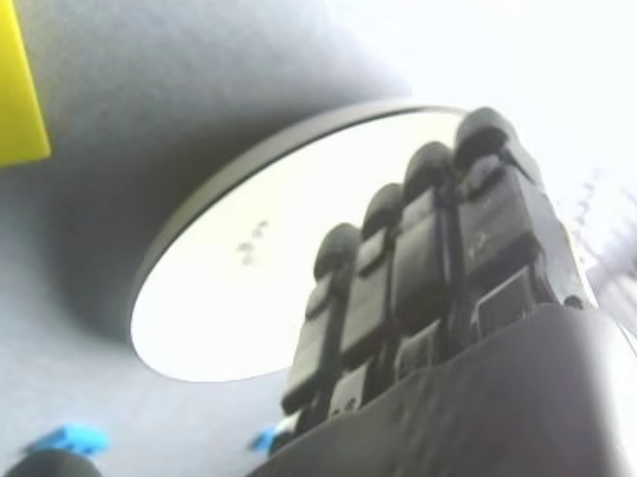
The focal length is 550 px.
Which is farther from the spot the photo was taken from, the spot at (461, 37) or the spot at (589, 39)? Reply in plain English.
Comparing the spot at (589, 39) and the spot at (461, 37), the more distant object is the spot at (589, 39).
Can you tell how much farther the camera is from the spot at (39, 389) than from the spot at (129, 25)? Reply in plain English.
Along the optical axis, the spot at (39, 389) lies beyond the spot at (129, 25) by 116 mm.
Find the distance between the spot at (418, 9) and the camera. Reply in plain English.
From the lens, the spot at (418, 9) is about 197 mm away.
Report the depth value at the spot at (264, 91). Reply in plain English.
Along the camera's viewing axis, the spot at (264, 91) is 193 mm out.
